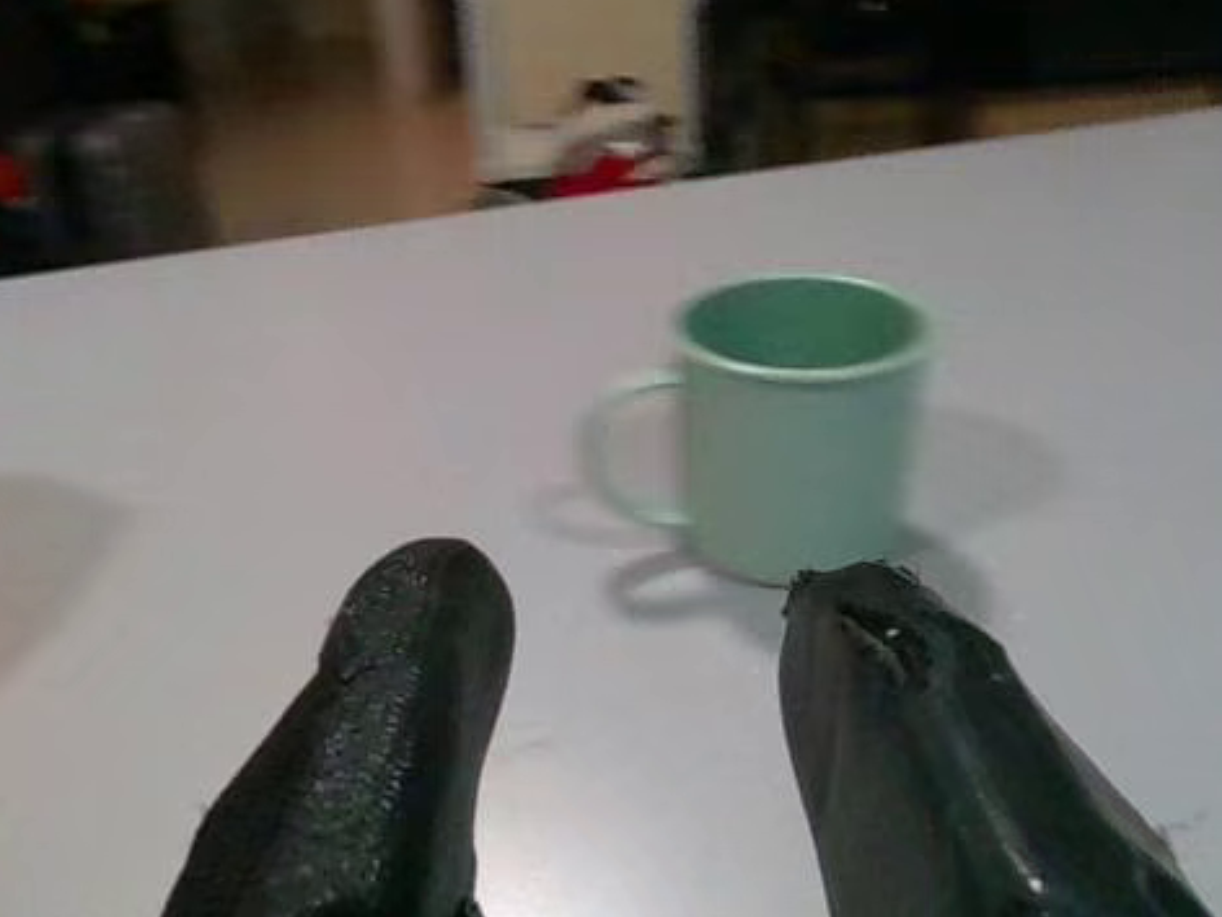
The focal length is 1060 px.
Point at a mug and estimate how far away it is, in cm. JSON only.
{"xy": [842, 410], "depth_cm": 30.2}
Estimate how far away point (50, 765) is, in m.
0.28
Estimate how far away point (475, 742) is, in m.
0.08
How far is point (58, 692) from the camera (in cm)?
30.8
